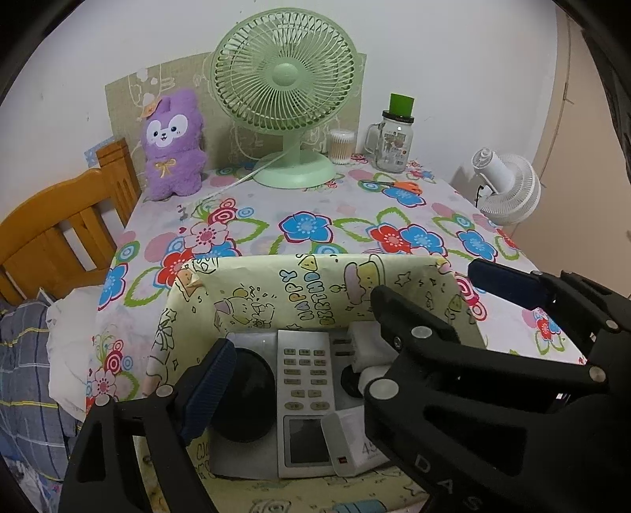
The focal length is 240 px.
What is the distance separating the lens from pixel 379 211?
38.2 cm

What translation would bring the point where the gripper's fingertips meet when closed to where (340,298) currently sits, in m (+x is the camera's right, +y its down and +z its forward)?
(0.017, -0.018, 0.050)

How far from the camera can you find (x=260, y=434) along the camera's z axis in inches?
5.68

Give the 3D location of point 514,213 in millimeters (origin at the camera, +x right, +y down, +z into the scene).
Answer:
(635, -203, 574)

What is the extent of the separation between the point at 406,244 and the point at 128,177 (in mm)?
561

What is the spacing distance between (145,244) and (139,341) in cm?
17.6

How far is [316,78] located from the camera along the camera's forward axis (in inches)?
9.91

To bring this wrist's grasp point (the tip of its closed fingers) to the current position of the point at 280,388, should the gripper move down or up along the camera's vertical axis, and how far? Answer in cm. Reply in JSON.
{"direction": "down", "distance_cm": 4.8}

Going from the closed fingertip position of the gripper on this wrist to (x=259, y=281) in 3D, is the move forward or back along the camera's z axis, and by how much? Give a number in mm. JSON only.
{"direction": "forward", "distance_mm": 31}

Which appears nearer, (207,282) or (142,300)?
(207,282)

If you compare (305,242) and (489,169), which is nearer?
(305,242)

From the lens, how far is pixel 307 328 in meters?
0.204

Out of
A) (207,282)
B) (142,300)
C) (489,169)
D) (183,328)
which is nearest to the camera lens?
(183,328)

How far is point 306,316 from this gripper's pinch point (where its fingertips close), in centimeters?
6.2

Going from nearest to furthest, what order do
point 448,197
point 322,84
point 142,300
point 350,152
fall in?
point 142,300
point 322,84
point 448,197
point 350,152

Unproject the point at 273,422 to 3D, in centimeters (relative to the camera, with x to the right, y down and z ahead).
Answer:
(-3.2, 10.6, 15.2)

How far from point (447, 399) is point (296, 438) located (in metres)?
0.134

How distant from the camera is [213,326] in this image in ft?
0.575

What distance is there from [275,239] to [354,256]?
18.2 centimetres

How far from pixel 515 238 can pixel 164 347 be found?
1529mm

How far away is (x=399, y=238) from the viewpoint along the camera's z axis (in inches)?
13.25

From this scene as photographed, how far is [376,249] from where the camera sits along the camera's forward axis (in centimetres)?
31.3

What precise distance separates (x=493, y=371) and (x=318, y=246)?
10.79 inches

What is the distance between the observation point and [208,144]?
441 mm

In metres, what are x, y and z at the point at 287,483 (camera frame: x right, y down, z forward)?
(-0.019, 0.134, 0.113)

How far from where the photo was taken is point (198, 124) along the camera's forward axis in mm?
353

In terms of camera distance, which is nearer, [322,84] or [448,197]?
[322,84]
